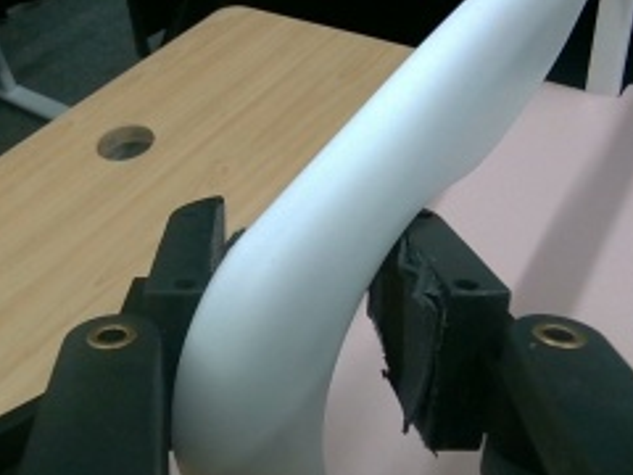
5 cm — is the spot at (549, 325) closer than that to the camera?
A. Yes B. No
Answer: B
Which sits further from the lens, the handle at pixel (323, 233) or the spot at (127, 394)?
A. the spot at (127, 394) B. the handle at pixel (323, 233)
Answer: B
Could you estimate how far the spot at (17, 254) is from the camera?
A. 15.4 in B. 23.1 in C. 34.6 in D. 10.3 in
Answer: A
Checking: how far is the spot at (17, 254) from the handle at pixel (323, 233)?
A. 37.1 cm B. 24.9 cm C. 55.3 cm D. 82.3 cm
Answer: A
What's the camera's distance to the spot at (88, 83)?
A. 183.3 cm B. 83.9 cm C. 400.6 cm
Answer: A
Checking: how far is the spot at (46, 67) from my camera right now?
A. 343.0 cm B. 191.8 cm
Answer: B
